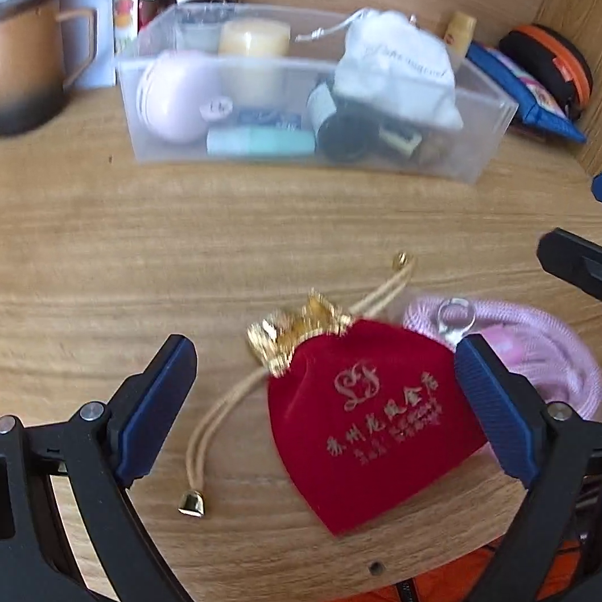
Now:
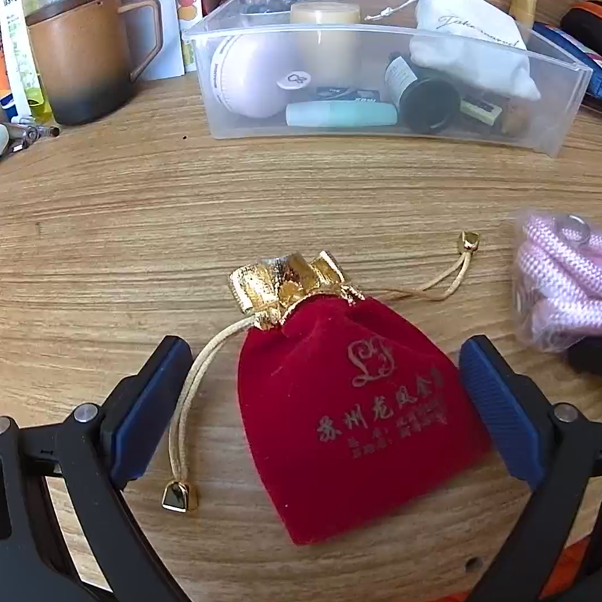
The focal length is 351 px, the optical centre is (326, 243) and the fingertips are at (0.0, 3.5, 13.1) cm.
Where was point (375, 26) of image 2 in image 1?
[299, 60]
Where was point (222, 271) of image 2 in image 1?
[142, 305]
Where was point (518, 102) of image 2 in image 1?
[439, 131]
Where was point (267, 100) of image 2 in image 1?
[189, 126]
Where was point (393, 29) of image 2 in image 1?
[315, 64]
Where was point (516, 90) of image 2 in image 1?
[439, 119]
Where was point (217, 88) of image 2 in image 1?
[141, 113]
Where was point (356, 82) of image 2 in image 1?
[281, 103]
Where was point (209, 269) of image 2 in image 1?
[130, 303]
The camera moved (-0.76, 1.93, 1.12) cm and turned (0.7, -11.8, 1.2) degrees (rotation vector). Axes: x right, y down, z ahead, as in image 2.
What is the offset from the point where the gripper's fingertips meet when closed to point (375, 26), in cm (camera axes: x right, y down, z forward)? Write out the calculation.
In image 1: (299, 60)
Lens distortion: too large to triangulate
Estimated depth ≈ 15.8 cm
Right of the camera ≈ 2.6 cm
Down from the camera ≈ -11.5 cm
Offset = (right, down, depth) - fingertips = (2.6, -11.5, 15.8) - (0.0, 3.5, 13.1) = (2.6, -15.0, 2.7) cm
Between the fingers? no
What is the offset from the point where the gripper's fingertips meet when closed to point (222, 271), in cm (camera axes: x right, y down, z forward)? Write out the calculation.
In image 1: (142, 305)
Lens distortion: too large to triangulate
Estimated depth ≈ 14.4 cm
Right of the camera = (x - centre x) * depth / focal length = (222 - 326) * 14.4 / 351 = -4.3 cm
Down from the camera = (y - centre y) * depth / focal length = (271 - 243) * 14.4 / 351 = 1.1 cm
Offset = (right, down, depth) - fingertips = (-4.3, 1.1, 14.4) - (0.0, 3.5, 13.1) = (-4.3, -2.4, 1.3) cm
Between the fingers? no
